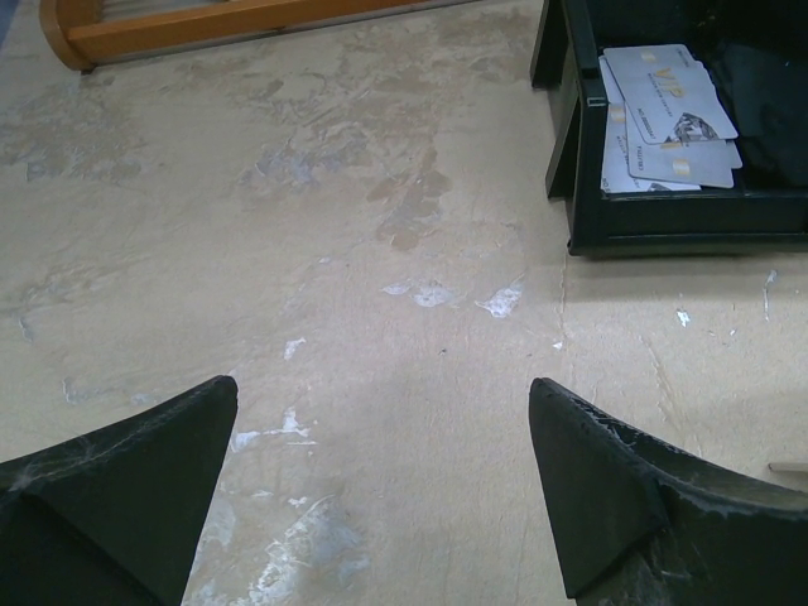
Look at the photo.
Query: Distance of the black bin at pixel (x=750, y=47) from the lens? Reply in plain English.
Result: It's 26.6 cm away.
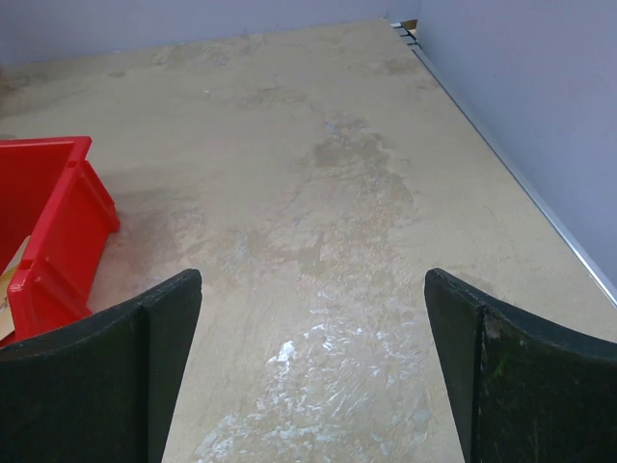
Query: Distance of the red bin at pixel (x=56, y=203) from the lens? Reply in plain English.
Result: It's 25.0 cm away.
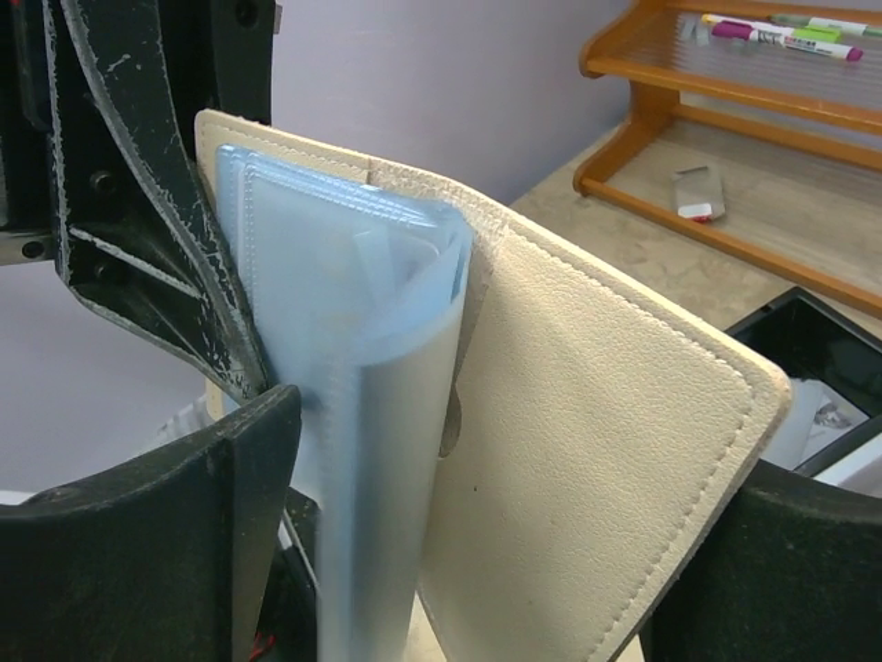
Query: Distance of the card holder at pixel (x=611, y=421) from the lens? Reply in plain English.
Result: It's 9.1 cm away.
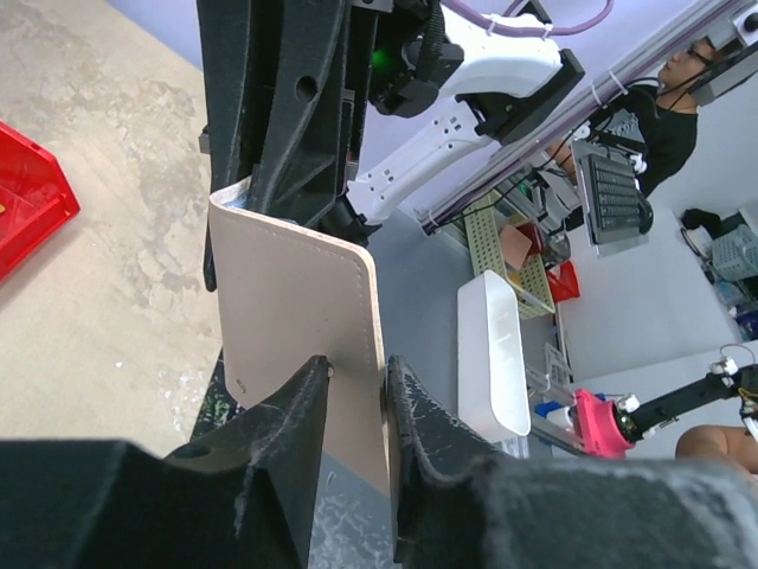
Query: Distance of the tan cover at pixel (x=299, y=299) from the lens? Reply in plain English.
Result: It's 15.5 cm away.
